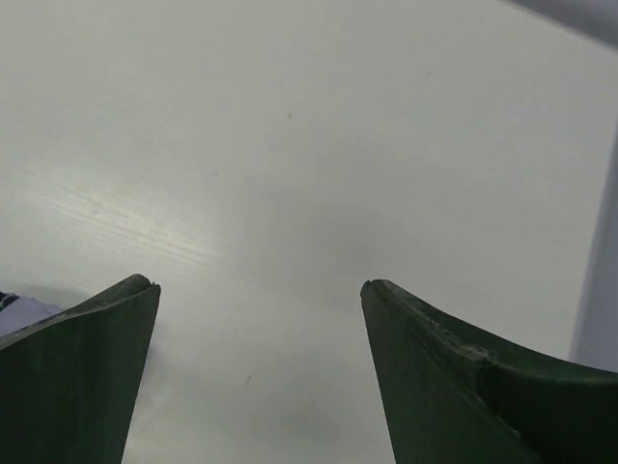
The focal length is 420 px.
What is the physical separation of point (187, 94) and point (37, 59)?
0.14m

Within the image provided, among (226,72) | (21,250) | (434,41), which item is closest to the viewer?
(21,250)

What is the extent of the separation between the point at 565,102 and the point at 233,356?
440 mm

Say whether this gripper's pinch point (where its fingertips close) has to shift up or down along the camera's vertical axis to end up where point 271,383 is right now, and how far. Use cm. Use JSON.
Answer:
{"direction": "down", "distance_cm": 11.9}

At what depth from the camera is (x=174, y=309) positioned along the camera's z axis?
0.36m

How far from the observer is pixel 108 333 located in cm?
9.9

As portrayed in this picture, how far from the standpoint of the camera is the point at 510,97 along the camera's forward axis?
464 mm

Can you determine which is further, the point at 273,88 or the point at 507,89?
the point at 507,89

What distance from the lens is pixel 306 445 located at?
1.227 ft

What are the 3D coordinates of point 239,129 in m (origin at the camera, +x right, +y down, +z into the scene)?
(-0.067, -0.099, 0.397)

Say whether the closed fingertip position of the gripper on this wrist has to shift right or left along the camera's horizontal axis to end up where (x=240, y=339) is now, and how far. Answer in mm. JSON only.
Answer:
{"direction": "left", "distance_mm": 44}

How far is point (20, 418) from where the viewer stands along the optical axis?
63mm

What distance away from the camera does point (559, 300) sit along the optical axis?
0.44 meters

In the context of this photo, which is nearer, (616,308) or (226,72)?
(226,72)

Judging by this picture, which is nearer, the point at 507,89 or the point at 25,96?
the point at 25,96

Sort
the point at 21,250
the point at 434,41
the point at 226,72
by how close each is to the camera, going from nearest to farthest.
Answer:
the point at 21,250 < the point at 226,72 < the point at 434,41

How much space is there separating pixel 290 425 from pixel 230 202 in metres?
0.21

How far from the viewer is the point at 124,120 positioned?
375 mm

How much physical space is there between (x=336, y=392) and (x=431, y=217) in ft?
0.63

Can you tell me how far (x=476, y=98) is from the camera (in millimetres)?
455

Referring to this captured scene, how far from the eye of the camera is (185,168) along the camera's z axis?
38.2cm

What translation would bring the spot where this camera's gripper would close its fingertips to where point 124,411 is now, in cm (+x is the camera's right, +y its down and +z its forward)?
(-3.3, 3.2, -3.7)

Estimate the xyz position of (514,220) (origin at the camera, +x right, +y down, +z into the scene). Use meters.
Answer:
(0.207, -0.011, 0.446)

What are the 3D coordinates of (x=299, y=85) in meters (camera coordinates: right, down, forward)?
(-0.010, -0.146, 0.415)

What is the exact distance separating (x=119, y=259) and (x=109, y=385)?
286mm

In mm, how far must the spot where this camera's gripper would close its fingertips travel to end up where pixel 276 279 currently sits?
240

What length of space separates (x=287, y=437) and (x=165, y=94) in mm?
337
